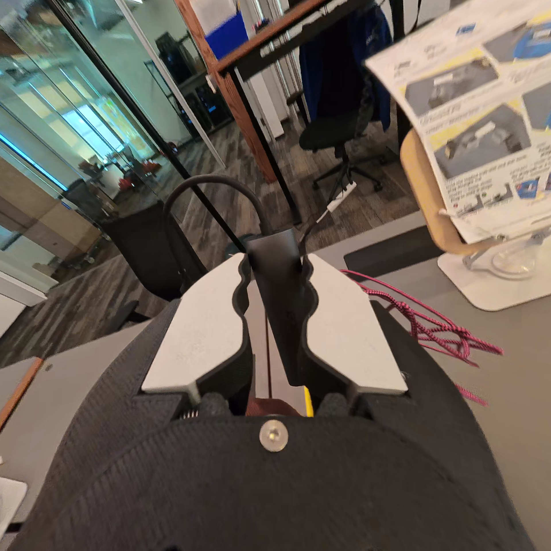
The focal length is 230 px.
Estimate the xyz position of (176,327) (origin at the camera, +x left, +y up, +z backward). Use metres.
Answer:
(0.034, -0.018, -0.080)

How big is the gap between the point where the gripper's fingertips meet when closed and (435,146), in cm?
40.8

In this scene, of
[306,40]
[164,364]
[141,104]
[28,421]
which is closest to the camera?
[164,364]

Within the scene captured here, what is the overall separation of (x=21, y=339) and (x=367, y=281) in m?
4.609

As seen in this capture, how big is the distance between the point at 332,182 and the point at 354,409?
2452mm

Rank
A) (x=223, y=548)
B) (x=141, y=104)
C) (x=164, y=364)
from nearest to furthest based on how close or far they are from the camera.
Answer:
1. (x=223, y=548)
2. (x=164, y=364)
3. (x=141, y=104)

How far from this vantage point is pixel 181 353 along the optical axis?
0.233ft

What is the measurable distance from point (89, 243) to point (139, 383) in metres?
5.028

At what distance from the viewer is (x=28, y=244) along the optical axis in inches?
153.25

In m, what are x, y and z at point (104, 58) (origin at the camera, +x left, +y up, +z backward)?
(2.726, 3.459, -3.694)

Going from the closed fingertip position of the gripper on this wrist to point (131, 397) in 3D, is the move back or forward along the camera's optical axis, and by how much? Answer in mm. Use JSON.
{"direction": "back", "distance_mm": 83}

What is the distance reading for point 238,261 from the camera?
11.5cm

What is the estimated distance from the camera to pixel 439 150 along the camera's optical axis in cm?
38.0

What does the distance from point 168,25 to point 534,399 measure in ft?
22.676

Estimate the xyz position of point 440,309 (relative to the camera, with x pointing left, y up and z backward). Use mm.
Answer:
(-360, -75, -503)

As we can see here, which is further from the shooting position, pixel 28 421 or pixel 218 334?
pixel 28 421

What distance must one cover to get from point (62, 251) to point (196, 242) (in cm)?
269.9

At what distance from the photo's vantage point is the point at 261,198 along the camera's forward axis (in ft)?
8.919

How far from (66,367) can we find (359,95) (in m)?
2.416

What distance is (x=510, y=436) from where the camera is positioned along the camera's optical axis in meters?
0.352

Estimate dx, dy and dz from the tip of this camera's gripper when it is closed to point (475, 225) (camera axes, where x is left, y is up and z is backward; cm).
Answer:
(-32.4, 7.1, -23.1)

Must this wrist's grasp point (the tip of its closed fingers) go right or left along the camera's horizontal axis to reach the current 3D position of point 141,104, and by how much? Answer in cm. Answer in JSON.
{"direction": "left", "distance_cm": 278.9}

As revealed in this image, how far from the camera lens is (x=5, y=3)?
262.5 cm

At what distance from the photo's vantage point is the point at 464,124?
37.0 centimetres

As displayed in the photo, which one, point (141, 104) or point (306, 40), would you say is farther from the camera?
point (141, 104)

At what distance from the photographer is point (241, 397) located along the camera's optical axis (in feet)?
1.406

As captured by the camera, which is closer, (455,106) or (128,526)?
(128,526)
